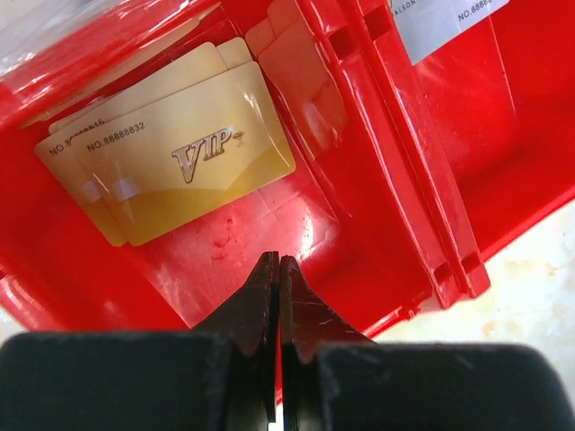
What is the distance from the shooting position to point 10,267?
101 mm

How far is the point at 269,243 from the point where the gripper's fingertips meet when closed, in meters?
0.056

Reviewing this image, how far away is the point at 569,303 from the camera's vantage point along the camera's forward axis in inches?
11.69

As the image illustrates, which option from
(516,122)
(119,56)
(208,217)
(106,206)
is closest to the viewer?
(119,56)

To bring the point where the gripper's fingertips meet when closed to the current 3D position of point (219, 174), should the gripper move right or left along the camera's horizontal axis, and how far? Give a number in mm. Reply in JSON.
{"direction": "left", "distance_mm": 28}

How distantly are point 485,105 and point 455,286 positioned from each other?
120mm

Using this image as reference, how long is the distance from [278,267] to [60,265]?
0.071m

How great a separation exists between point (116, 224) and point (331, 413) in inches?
6.37

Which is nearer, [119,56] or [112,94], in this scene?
[119,56]

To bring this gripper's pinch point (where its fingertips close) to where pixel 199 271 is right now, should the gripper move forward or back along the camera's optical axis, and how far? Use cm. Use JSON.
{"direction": "forward", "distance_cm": 4.7}

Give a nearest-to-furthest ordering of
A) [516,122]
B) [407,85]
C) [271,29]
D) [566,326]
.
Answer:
[407,85], [271,29], [516,122], [566,326]

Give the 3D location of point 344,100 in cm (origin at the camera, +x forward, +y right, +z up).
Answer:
(11.6, 1.7, 3.4)

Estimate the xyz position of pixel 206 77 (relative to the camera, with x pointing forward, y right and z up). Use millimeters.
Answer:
(164, -35, 59)

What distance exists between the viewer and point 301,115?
0.549ft

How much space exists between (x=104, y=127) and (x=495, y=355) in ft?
0.534

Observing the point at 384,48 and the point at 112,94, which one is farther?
the point at 112,94

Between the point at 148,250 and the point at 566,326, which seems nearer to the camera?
the point at 148,250

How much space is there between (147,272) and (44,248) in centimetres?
7.0

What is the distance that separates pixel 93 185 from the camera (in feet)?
0.533

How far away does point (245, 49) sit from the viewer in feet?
0.545

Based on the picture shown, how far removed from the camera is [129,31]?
0.089 metres

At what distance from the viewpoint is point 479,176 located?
0.744 ft

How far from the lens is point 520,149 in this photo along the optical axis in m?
0.228

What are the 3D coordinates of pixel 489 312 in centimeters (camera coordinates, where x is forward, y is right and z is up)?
(27.3, 14.1, -6.7)

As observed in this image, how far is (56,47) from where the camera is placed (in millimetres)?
85

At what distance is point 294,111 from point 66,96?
99 mm

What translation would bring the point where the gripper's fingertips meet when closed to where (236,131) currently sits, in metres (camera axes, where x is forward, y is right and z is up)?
(0.025, -0.019, 0.057)
